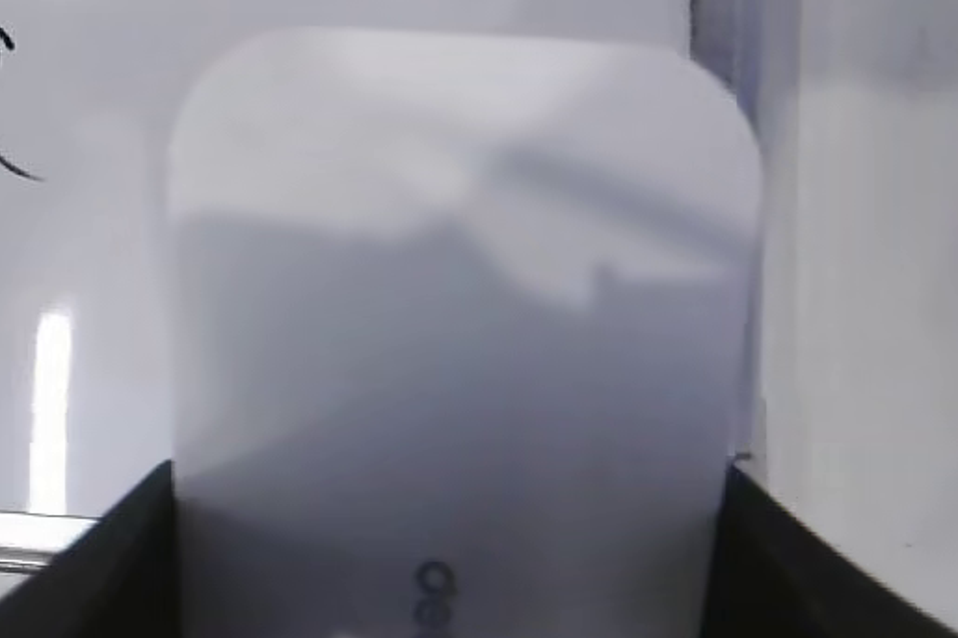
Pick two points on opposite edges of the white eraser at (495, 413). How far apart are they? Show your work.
True size ≈ 6.2 cm
Edges: (177, 413), (735, 413)
Apparent size = 735 - 177 = 558 px
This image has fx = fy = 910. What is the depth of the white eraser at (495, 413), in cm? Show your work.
Distance = focal length × true size / apparent size = 910 × 6.2 / 558 = 10.1 cm
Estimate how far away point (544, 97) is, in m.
0.09
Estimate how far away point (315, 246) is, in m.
0.10
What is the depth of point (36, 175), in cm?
29.2
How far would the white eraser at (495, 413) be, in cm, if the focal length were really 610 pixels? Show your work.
Distance = focal length × true size / apparent size = 610 × 6.2 / 558 = 6.8 cm
